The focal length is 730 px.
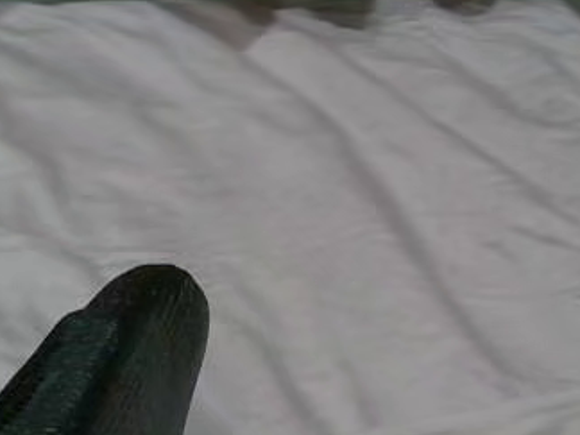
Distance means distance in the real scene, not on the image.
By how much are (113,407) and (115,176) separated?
52.5 centimetres

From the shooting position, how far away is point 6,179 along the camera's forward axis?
583 mm

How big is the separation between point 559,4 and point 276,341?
1.869 feet

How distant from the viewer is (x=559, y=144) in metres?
0.568

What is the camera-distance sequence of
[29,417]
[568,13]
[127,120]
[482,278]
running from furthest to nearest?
1. [568,13]
2. [127,120]
3. [482,278]
4. [29,417]

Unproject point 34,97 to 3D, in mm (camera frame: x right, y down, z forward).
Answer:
(-226, -107, 686)

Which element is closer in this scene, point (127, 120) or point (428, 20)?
point (127, 120)

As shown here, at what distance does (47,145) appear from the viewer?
0.619m

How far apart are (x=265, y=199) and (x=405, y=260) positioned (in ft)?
0.414

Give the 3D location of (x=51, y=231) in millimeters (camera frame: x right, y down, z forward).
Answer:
(-164, 11, 527)

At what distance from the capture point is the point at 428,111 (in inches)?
24.55

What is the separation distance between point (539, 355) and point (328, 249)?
15.9 cm

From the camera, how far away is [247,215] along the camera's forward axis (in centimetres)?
52.7

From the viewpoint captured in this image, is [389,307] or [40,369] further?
[389,307]

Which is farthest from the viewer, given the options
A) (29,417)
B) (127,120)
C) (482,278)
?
(127,120)

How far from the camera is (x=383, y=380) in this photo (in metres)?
0.379

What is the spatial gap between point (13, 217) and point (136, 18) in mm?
353

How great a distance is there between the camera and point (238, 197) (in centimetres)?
54.6

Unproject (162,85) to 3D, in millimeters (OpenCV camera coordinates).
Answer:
(-117, -123, 698)

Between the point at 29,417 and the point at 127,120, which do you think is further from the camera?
the point at 127,120

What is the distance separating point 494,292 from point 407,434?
0.479ft

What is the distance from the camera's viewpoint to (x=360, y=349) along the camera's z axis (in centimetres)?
40.3

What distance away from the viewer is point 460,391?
362 mm
